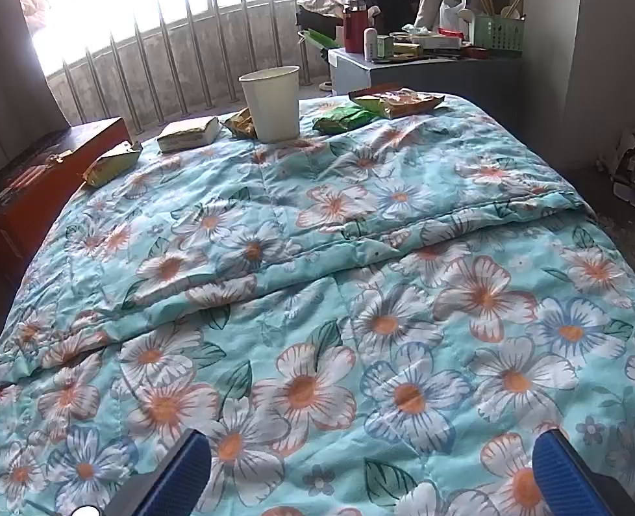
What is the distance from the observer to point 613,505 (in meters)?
0.05

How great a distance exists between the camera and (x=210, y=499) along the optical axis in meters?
0.18

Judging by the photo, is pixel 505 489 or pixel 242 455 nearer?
pixel 505 489

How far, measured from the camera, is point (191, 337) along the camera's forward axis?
0.27 metres

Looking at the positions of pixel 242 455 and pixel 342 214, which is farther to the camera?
pixel 342 214

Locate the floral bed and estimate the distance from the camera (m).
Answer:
(341, 292), 0.285 m

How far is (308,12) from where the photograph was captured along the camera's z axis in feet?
5.22

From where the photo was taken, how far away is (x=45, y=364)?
26.9 centimetres

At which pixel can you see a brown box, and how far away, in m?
(43, 181), 0.805 m

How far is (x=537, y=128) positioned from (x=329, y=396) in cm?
141.6

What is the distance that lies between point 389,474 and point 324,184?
0.27 meters

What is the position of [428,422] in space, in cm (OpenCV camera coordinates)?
(6.0, 8.9, 19.9)

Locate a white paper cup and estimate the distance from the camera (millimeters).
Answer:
[271,104], 438 millimeters

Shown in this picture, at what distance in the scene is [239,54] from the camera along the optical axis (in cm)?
207.3

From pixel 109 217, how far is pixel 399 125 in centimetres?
34.4

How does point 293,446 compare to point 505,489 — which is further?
point 293,446

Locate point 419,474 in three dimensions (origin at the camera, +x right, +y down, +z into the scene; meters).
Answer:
(0.051, 0.110, 0.179)

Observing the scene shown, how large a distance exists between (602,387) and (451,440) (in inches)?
3.92

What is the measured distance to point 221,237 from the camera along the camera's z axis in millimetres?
331

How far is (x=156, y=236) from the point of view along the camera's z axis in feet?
1.15

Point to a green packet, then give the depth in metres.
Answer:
[345, 119], 0.464 metres
